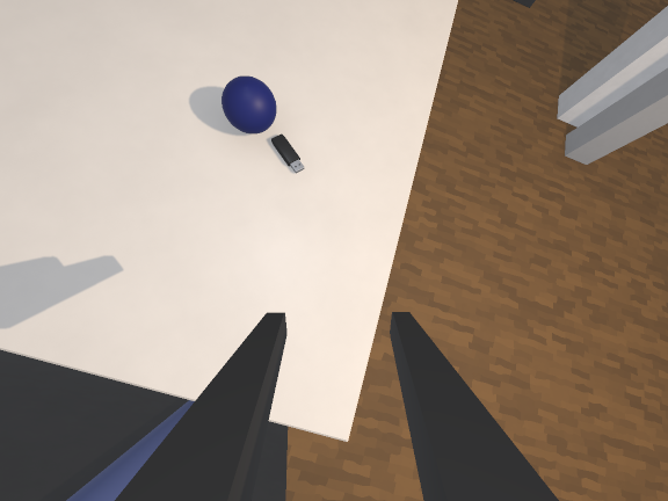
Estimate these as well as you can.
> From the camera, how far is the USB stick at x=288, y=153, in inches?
12.6in
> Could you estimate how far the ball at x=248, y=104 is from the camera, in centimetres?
28.0cm
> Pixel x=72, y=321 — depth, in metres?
0.260m
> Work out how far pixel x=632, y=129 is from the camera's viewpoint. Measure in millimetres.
1360mm
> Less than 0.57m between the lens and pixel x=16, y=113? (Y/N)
Y
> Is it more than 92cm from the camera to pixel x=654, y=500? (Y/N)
Y
